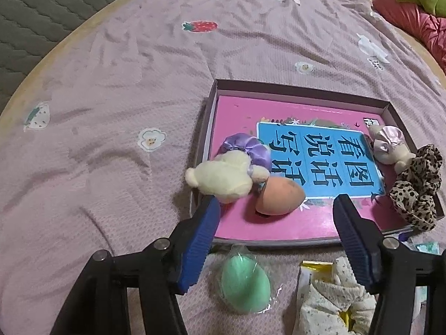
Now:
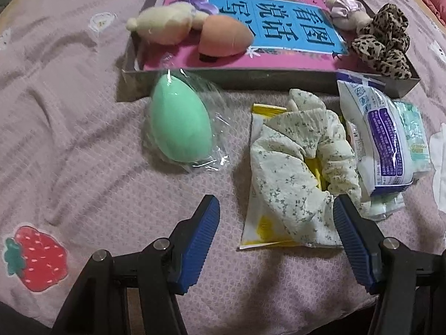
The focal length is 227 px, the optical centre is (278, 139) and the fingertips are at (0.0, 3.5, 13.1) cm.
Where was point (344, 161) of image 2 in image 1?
[368, 312]
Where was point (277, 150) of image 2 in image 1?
[321, 310]
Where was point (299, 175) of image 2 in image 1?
[334, 326]
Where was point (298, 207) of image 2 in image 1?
out of view
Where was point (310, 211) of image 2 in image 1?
out of view
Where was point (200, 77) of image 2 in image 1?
[262, 248]
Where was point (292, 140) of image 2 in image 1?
[333, 304]
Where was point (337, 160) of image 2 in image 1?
[363, 311]
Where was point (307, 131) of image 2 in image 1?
[345, 300]
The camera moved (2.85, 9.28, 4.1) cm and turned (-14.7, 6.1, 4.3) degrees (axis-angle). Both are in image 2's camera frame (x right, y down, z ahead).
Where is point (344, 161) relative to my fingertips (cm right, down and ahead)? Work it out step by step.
Same point in image 1: (368, 312)
Lens distortion: too large to triangulate
Depth ≈ 15.3 cm
Right of the camera ≈ 4.6 cm
Down from the camera ≈ 1.5 cm
From the fingertips = (right, down, depth) − fingertips = (4.6, 1.5, 15.3) − (0.0, 3.5, 13.1) = (4.6, -2.0, 2.2) cm
Would closing now pinch that exact spot? no
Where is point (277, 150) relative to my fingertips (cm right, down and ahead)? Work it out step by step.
Same point in image 1: (321, 310)
Lens distortion: too large to triangulate
Depth ≈ 14.5 cm
Right of the camera = (x − centre x) × depth ÷ focal length = (277 − 278) × 14.5 ÷ 227 = -0.1 cm
Down from the camera = (y − centre y) × depth ÷ focal length = (150 − 139) × 14.5 ÷ 227 = 0.7 cm
From the fingertips = (right, down, depth) − fingertips = (-0.1, 0.7, 14.5) − (0.0, 3.5, 13.1) = (-0.1, -2.8, 1.4) cm
Would closing now pinch that exact spot? no
